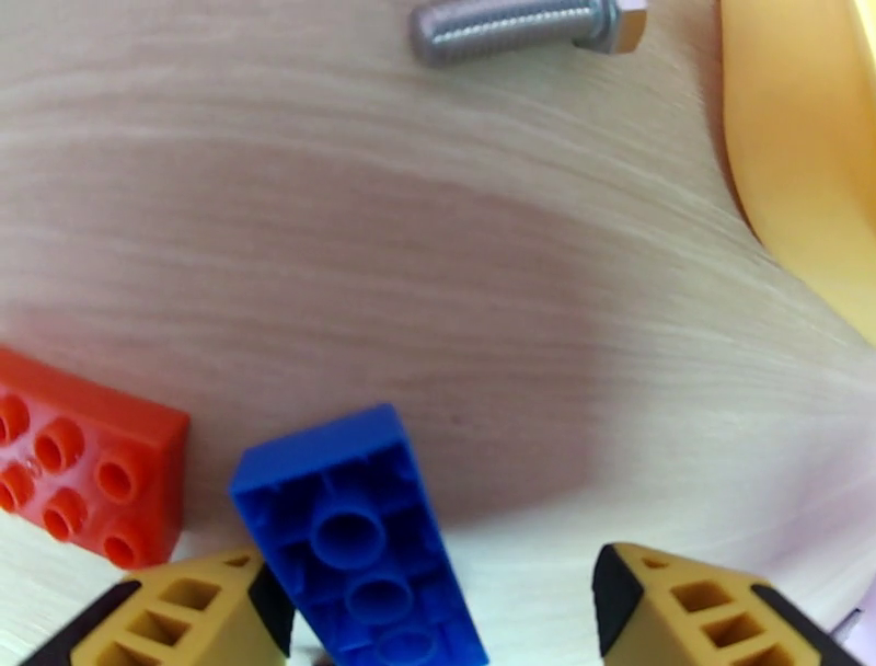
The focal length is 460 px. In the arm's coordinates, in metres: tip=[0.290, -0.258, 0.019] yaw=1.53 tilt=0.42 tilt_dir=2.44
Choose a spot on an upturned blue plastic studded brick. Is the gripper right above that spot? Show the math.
Upturned blue plastic studded brick: at (361, 538)
Spot straight below the gripper: (452, 568)
Error right in the picture ≈ -0.019 m
Error up in the picture ≈ 0.017 m
Picture right, in the arm's axes = (cos(yaw), sin(yaw)) = (cos(1.53), sin(1.53)) = (0.041, 0.999)
Picture up, in the arm's axes = (-sin(yaw), cos(yaw)) = (-0.999, 0.041)
Move = error right × picture right + error up × picture up = -0.019 × (0.041, 0.999) + 0.017 × (-0.999, 0.041) = (-0.018, -0.018) m
Target = tip + move = (0.290, -0.258) + (-0.018, -0.018) = (0.272, -0.276) m
Distance to move = √((-0.018)² + (-0.018)²) = 0.025 m
Lined up (within 0.02 m)? 0.025 ≥ 0.02, so no
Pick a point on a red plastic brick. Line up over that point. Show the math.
Red plastic brick: at (77, 467)
Spot straight below the gripper: (452, 568)
Error right in the picture ≈ -0.077 m
Error up in the picture ≈ 0.027 m
Picture right, in the arm's axes = (cos(yaw), sin(yaw)) = (cos(1.53), sin(1.53)) = (0.041, 0.999)
Picture up, in the arm's axes = (-sin(yaw), cos(yaw)) = (-0.999, 0.041)
Move = error right × picture right + error up × picture up = -0.077 × (0.041, 0.999) + 0.027 × (-0.999, 0.041) = (-0.030, -0.076) m
Target = tip + move = (0.290, -0.258) + (-0.030, -0.076) = (0.260, -0.334) m
Distance to move = √((-0.030)² + (-0.076)²) = 0.082 m
Lined up already (within 0.02 m)? 0.082 ≥ 0.02, so no
